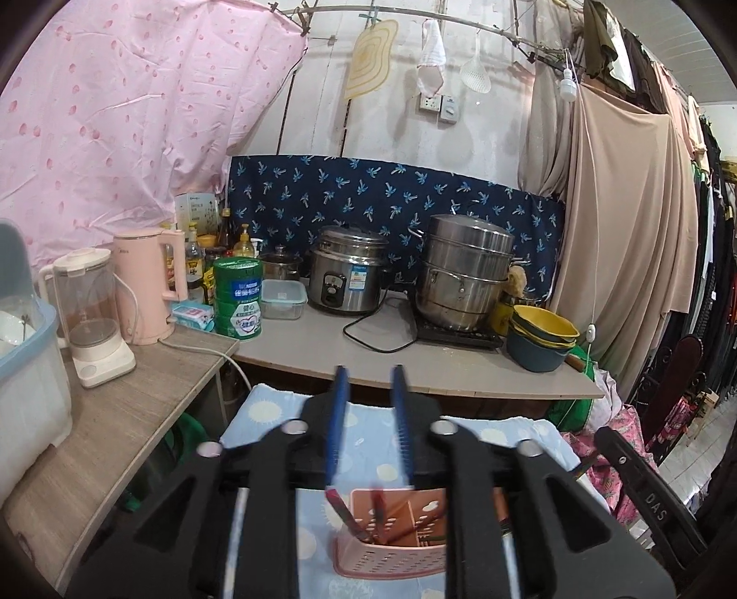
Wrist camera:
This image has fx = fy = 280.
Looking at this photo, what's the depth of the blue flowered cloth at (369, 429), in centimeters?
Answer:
approximately 47.1 cm
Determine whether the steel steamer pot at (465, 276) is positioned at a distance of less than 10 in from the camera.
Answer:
no
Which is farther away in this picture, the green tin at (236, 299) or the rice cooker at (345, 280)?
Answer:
the rice cooker
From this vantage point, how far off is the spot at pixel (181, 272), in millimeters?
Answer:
approximately 496 mm
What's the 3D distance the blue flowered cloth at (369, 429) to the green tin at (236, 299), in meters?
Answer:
approximately 0.404 m
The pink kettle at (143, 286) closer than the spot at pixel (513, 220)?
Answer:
yes
